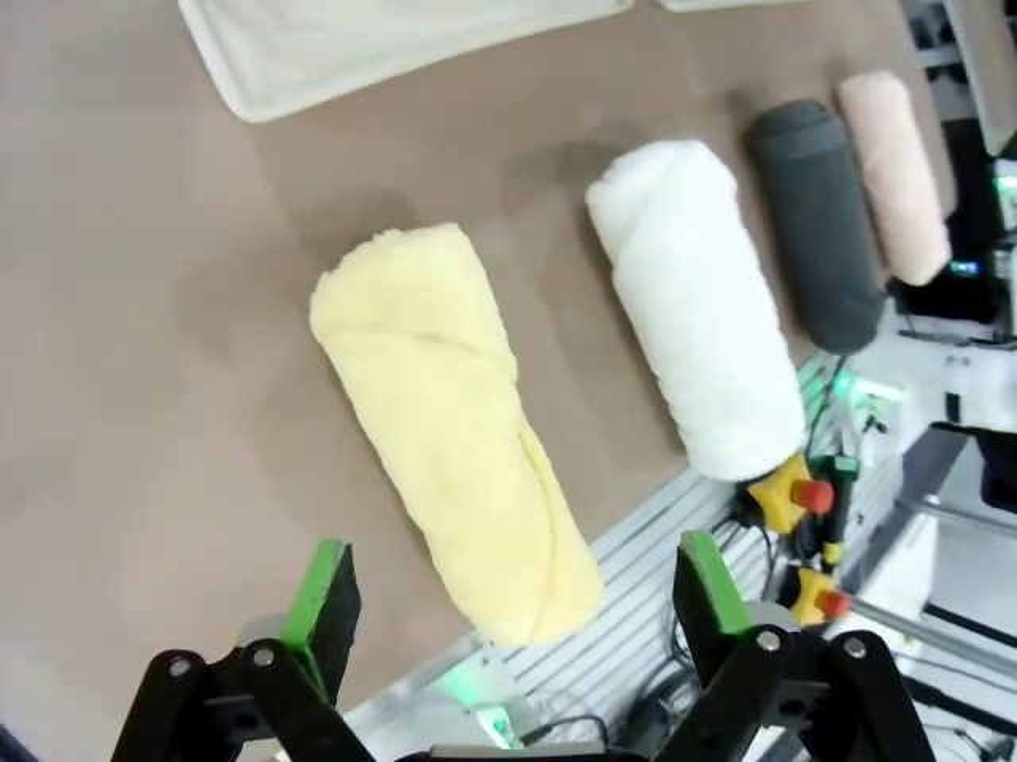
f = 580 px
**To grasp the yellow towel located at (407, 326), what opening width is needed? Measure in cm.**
6.6

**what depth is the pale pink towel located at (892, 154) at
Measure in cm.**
43.3

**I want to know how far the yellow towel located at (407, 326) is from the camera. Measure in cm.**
22.4

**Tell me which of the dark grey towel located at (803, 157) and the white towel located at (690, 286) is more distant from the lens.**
dark grey towel

